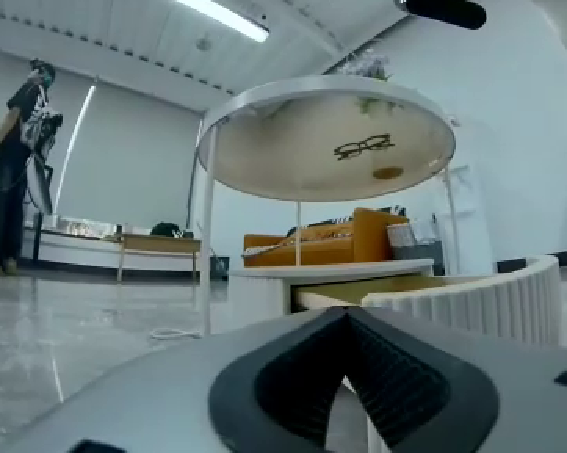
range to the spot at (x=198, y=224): 11 ft.
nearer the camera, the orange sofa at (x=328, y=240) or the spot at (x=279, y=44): The orange sofa at (x=328, y=240).
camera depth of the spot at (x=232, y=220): 12 ft.
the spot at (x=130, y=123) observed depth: 10 ft.
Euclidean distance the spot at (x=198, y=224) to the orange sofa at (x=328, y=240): 7 ft.
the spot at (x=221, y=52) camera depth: 9 ft.
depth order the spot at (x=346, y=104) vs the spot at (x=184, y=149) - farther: The spot at (x=184, y=149).
